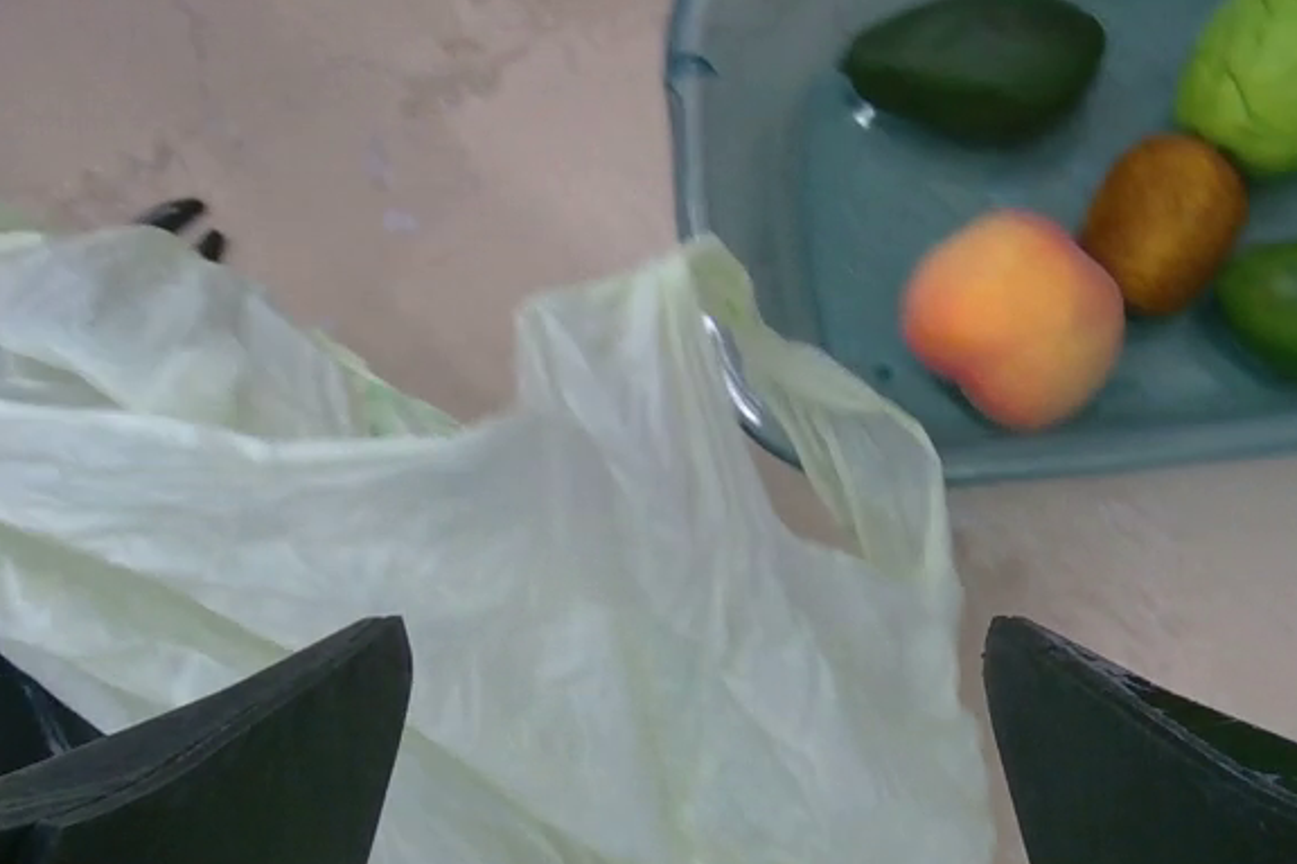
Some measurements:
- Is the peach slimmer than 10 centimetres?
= yes
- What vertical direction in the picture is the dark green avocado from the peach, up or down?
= up
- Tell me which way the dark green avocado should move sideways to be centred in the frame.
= left
